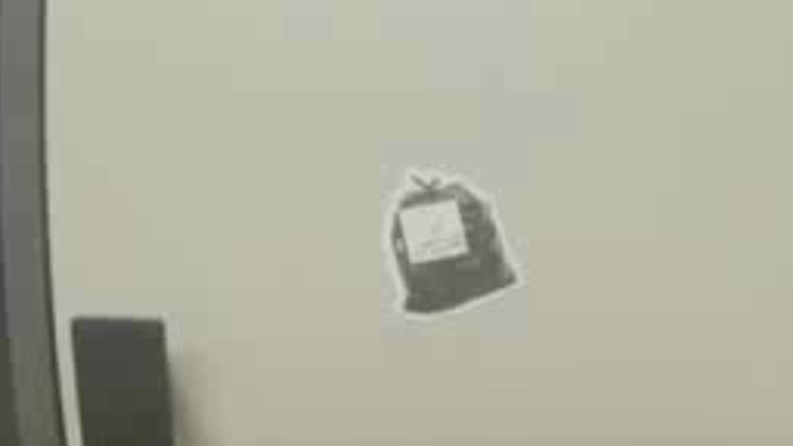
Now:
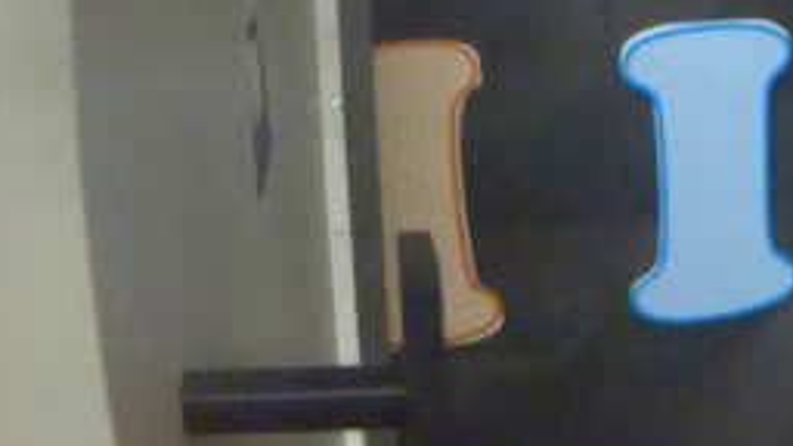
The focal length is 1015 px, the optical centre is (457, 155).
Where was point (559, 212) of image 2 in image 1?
out of view
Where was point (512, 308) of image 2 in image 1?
out of view
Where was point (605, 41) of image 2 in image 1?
out of view
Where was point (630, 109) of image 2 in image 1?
out of view
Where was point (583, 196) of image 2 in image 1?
out of view
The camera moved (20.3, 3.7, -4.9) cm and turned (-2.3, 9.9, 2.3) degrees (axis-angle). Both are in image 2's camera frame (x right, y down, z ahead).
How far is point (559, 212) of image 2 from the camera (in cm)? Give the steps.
Same point in image 1: out of view, so can't triangulate
Depth ≈ 90.1 cm
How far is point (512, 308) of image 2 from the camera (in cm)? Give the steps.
Same point in image 1: out of view, so can't triangulate
Depth ≈ 90.5 cm
